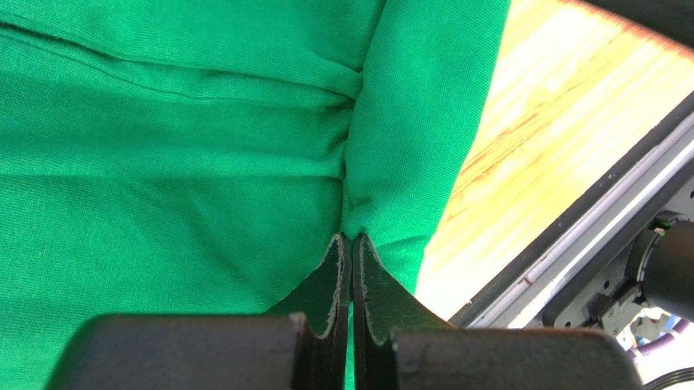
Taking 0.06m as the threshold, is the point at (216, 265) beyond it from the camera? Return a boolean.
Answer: true
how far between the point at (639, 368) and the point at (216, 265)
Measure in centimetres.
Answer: approx. 35.8cm
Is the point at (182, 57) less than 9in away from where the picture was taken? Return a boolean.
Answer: true
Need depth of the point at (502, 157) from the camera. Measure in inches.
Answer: approx. 7.7in
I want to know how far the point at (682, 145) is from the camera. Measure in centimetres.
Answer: approx. 27.7cm
